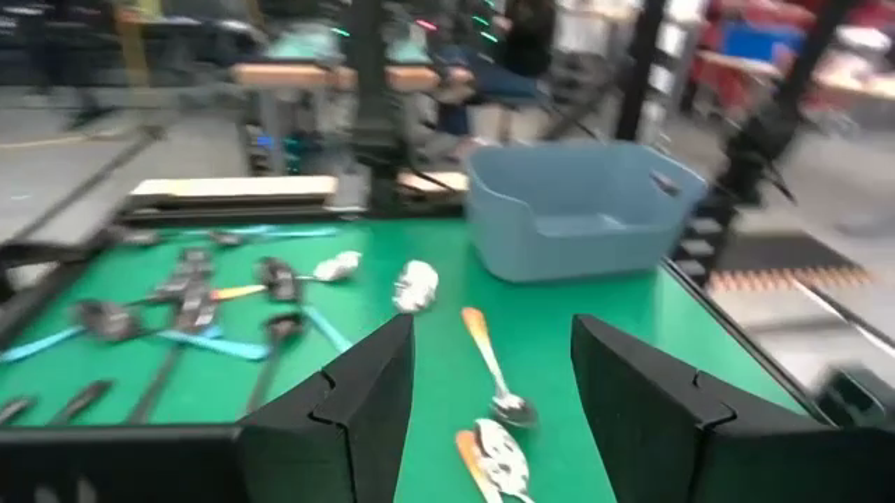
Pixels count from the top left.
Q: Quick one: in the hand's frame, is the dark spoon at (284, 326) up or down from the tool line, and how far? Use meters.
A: 0.164 metres down
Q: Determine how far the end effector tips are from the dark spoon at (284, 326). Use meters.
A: Approx. 0.388 metres
